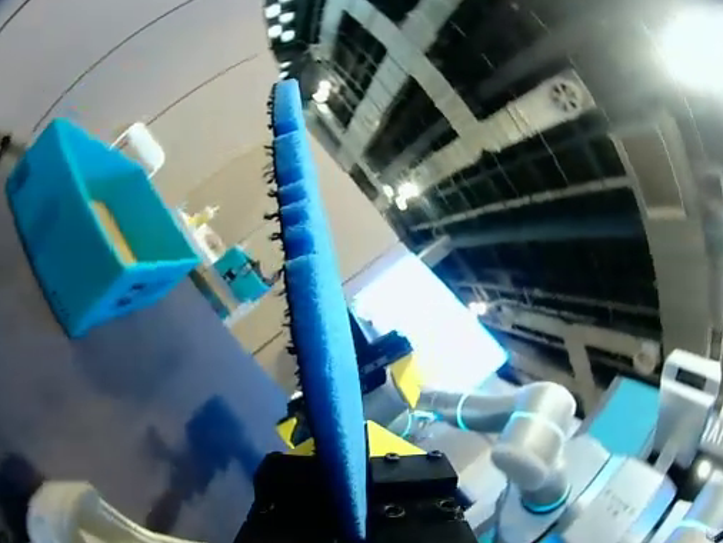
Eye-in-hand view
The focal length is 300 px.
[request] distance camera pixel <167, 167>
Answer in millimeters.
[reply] 2032
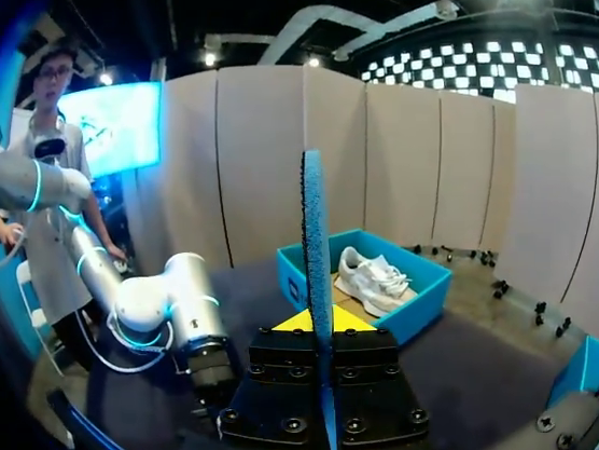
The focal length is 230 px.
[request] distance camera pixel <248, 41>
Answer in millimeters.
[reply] 4105
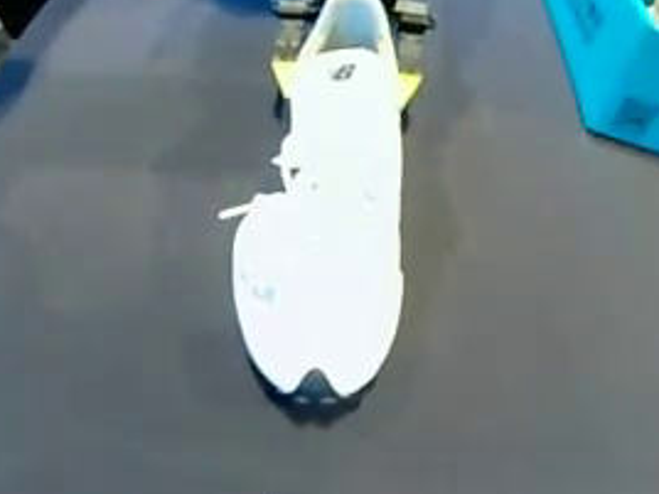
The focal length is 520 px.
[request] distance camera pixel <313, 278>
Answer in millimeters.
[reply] 270
